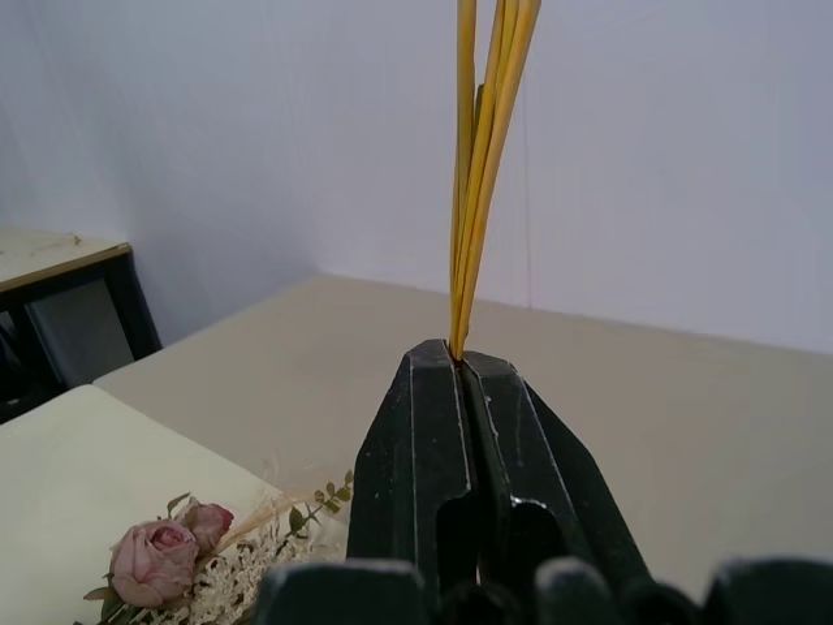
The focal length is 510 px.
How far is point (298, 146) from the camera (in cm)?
80.0
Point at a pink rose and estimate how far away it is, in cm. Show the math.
Position in the image: (151, 565)
Edge pixels: (113, 555), (192, 571)
Apparent size = sqrt((192 - 113)^2 + (571 - 555)^2) = 81 px
Real size ≈ 4.1 cm
Depth = focal length * real size / apparent size = 510 * 4.1 / 81 = 25.8 cm
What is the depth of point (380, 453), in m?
0.067
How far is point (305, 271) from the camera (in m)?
0.900
